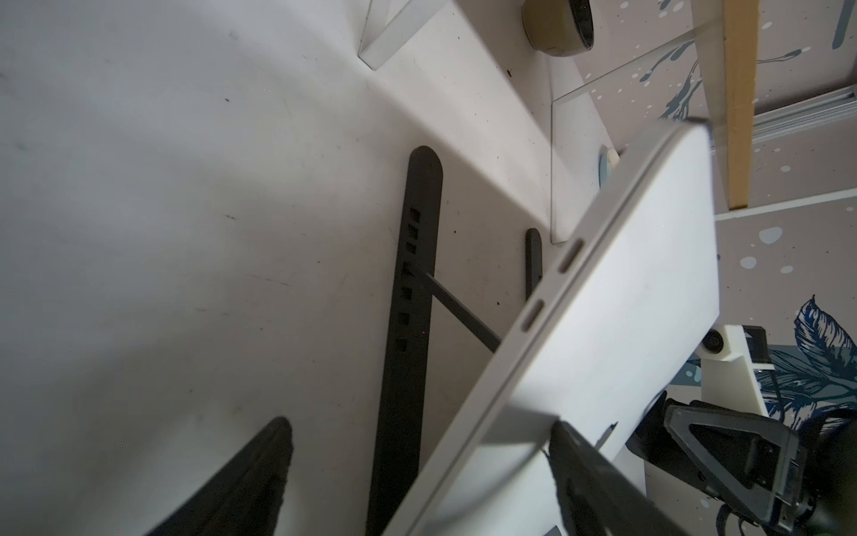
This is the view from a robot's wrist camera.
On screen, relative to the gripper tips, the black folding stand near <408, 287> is higher.
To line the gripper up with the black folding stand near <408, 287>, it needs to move 9 mm to the left.
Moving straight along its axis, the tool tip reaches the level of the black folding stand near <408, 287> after 88 mm.
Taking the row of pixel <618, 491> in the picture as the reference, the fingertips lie above it.
